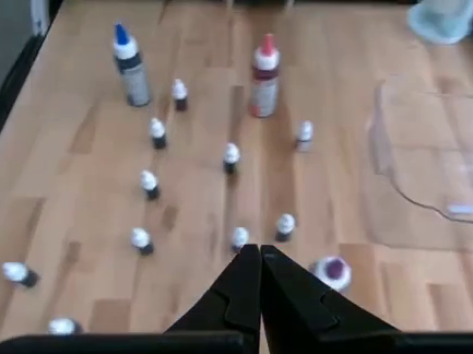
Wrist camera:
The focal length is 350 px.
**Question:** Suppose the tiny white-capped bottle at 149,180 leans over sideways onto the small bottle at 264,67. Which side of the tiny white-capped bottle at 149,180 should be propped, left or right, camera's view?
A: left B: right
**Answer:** B

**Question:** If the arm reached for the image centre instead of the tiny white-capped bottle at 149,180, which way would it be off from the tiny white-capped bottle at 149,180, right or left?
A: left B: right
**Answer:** B

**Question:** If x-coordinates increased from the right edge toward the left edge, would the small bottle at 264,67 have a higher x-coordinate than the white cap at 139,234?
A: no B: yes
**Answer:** A

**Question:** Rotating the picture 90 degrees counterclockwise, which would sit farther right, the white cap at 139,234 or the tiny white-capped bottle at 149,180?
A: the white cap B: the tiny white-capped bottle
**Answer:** A

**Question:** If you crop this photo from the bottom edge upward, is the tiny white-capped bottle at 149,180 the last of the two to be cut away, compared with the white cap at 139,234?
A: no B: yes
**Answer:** B

